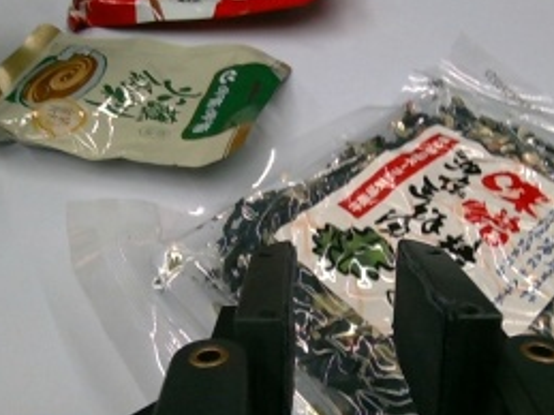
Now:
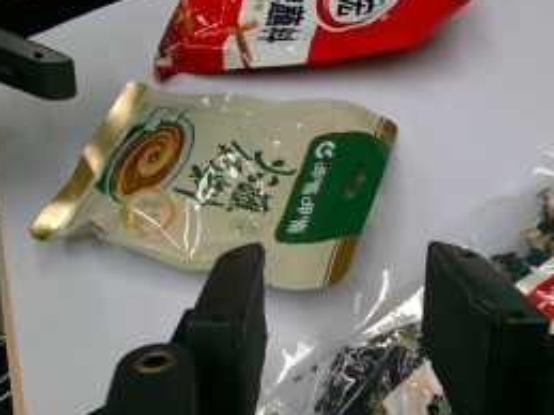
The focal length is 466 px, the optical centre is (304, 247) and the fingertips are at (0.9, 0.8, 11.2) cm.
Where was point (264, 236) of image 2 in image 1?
[172, 138]
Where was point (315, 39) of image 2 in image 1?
[221, 3]
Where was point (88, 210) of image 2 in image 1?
out of view
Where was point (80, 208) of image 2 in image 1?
out of view
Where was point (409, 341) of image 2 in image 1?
[298, 194]
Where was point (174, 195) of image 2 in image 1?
[85, 105]
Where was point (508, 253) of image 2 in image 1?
[378, 136]
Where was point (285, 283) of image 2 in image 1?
[189, 163]
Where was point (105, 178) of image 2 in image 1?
[16, 92]
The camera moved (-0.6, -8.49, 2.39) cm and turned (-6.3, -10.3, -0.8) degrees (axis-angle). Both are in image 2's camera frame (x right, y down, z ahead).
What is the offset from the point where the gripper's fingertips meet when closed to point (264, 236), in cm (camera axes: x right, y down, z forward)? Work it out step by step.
In image 1: (172, 138)
Lens distortion: small
Corrected for the turn = (172, 138) rotated by (6.3, 10.3, 0.8) degrees = (258, 86)
Shift in y = 86 - 236 = -150 px
Pixels from centre = 86 - 247 = -161 px
Depth = (focal length * move down - pixels from centre * move ahead) / shift = (466 * (-8.49) - (-161) * 2.39) / (-150) = (-3956.34 - (-384.79)) / (-150) = -3571.55 / (-150) = 23.8 cm
Right of the camera = (x - centre x) * depth / focal length = (264 - 304) * 23.8 / 466 = -2.0 cm
Down from the camera = (y - centre y) * depth / focal length = (236 - 247) * 23.8 / 466 = -0.6 cm
From the fingertips = (right, down, depth) - fingertips = (-2.0, -0.6, 23.8) - (0.9, 0.8, 11.2) = (-2.9, -1.4, 12.6) cm
Is that point where the fingertips would close? no
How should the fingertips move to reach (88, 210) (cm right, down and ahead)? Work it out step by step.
In image 1: out of view, so can't triangulate
Estimated depth ~ 24.9 cm
Right of the camera = (x - centre x) * depth / focal length = (88 - 304) * 24.9 / 466 = -11.5 cm
Down from the camera = (y - centre y) * depth / focal length = (210 - 247) * 24.9 / 466 = -2.0 cm
From the fingertips = (right, down, depth) - fingertips = (-11.5, -2.0, 24.9) - (0.9, 0.8, 11.2) = (-12.4, -2.8, 13.7) cm
Is that point where the fingertips would close? no
